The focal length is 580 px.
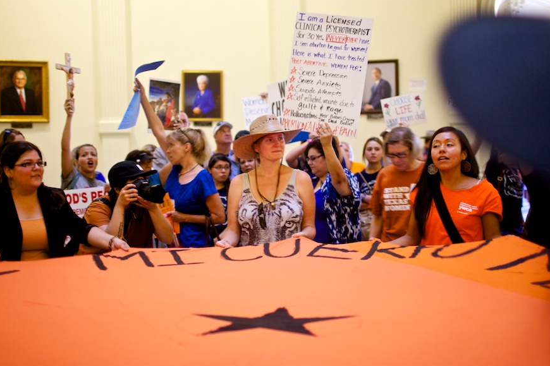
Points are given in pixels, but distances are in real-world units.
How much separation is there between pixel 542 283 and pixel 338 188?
168 cm

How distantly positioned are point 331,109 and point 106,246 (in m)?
1.85

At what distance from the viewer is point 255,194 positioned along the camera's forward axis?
11.5 feet

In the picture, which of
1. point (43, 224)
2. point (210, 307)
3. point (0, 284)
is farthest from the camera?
point (43, 224)

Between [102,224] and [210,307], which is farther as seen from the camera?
[102,224]

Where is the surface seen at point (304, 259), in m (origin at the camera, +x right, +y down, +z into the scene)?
(0.14, 0.35, 2.70)

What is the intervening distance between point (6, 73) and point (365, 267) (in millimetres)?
7699

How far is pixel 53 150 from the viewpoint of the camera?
877 cm

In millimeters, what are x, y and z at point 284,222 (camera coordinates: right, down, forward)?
(53, 230, 3374)

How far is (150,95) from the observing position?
554 centimetres

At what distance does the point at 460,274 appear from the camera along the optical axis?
2.28 m

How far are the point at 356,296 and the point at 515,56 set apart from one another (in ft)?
5.04

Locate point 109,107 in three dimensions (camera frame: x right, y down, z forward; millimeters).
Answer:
(-2508, -1151, 8888)

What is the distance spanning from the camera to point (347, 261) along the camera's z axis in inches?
103

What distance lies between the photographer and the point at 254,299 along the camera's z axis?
194 cm

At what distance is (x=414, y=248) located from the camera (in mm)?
2862

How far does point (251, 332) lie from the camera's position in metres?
1.54

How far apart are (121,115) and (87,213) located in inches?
222

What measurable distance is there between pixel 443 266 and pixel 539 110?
2092 mm

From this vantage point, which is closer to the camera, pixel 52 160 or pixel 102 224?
pixel 102 224

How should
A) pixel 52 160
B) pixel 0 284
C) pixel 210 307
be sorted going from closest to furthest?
pixel 210 307
pixel 0 284
pixel 52 160

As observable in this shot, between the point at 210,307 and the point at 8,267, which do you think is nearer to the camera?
the point at 210,307

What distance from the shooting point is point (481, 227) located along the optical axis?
10.1 ft
